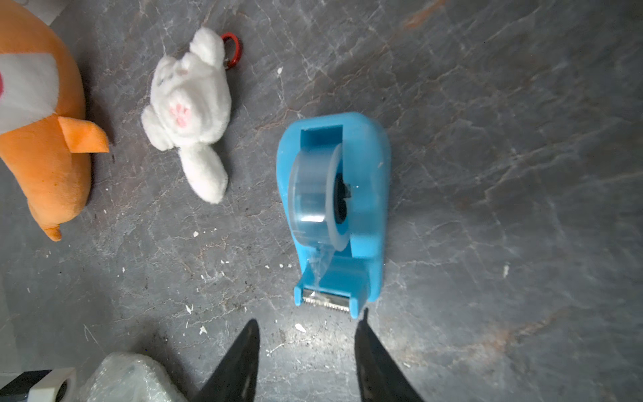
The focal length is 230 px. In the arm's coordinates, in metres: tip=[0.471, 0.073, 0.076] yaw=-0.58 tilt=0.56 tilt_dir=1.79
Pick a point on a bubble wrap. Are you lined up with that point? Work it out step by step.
Bubble wrap: pixel (130, 377)
Where the gripper would land: (332, 303)
Offset right in the picture ≈ -0.218 m
Offset up in the picture ≈ -0.129 m
Picture right, in the arm's axes = (cos(yaw), sin(yaw)) = (cos(-0.58), sin(-0.58)) = (0.836, -0.548)
Picture up, in the arm's axes = (-sin(yaw), cos(yaw)) = (0.548, 0.836)
Move = offset right * picture right + offset up * picture up = -0.218 * (0.836, -0.548) + (-0.129) * (0.548, 0.836) = (-0.253, 0.012) m
New position = tip + move = (0.471, 0.073) + (-0.253, 0.012) = (0.218, 0.085) m
Length of the move = sqrt((-0.253)^2 + 0.012^2) = 0.253 m
Lined up (within 0.02 m)? 0.253 >= 0.02, so no
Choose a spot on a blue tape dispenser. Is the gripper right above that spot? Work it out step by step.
Blue tape dispenser: pixel (333, 152)
Where the gripper would land: (332, 303)
Offset right in the picture ≈ 0.002 m
Offset up in the picture ≈ 0.070 m
Picture right, in the arm's axes = (cos(yaw), sin(yaw)) = (cos(-0.58), sin(-0.58)) = (0.836, -0.548)
Picture up, in the arm's axes = (-sin(yaw), cos(yaw)) = (0.548, 0.836)
Move = offset right * picture right + offset up * picture up = 0.002 * (0.836, -0.548) + 0.070 * (0.548, 0.836) = (0.040, 0.057) m
New position = tip + move = (0.471, 0.073) + (0.040, 0.057) = (0.511, 0.130) m
Length of the move = sqrt(0.040^2 + 0.057^2) = 0.070 m
Lined up (within 0.02 m)? 0.070 >= 0.02, so no
